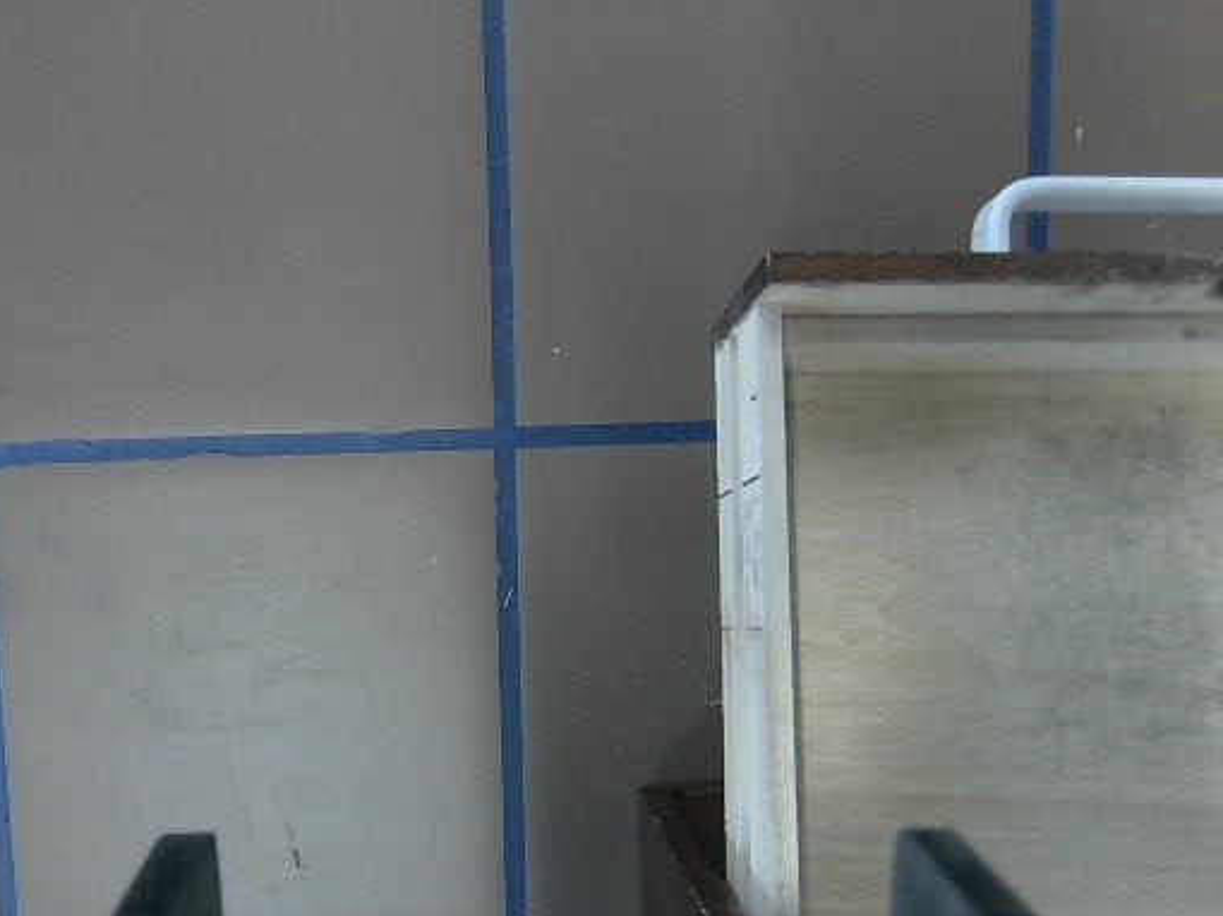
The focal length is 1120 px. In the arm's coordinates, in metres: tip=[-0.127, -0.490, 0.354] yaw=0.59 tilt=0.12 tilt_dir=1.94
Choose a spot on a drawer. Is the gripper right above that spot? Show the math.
Drawer: pixel (984, 598)
Where the gripper would land: (497, 588)
Offset right in the image ~ 0.171 m
Offset up in the image ~ 0.006 m
Image right, in the arm's axes = (cos(yaw), sin(yaw)) = (cos(0.59), sin(0.59)) = (0.831, 0.556)
Image up, in the arm's axes = (-sin(yaw), cos(yaw)) = (-0.556, 0.831)
Move = offset right * image right + offset up * image up = 0.171 * (0.831, 0.556) + 0.006 * (-0.556, 0.831) = (0.139, 0.100) m
Target = tip + move = (-0.127, -0.490) + (0.139, 0.100) = (0.012, -0.390) m
Length of the move = sqrt(0.139**2 + 0.100**2) = 0.171 m
Lined up (within 0.02 m)? 0.171 >= 0.02, so no
